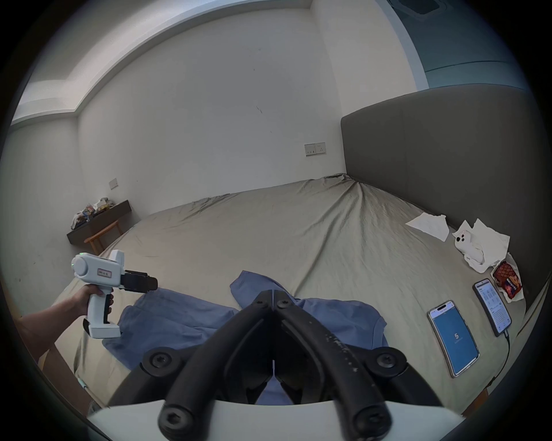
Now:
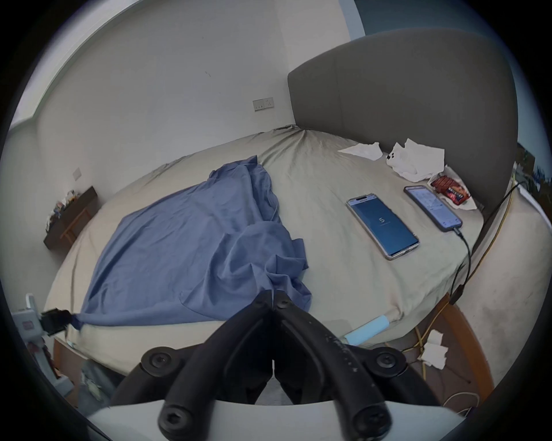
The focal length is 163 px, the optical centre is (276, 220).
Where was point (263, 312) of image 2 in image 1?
on the gripper
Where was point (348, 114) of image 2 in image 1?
[413, 177]
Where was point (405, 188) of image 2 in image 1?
[474, 285]
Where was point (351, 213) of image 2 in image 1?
[432, 328]
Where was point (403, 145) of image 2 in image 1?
[472, 226]
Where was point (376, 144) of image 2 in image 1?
[442, 217]
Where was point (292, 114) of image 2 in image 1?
[344, 162]
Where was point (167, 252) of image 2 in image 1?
hidden
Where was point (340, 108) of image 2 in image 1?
[405, 169]
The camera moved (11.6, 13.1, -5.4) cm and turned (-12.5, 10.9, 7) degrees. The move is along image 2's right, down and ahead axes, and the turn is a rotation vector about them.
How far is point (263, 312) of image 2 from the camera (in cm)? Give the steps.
In image 1: it moves with the camera, so can't triangulate
Depth ≈ 7.8 cm
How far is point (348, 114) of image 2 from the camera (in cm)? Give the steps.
In image 1: (413, 177)
Lens distortion: too large to triangulate
Depth ≈ 61.7 cm
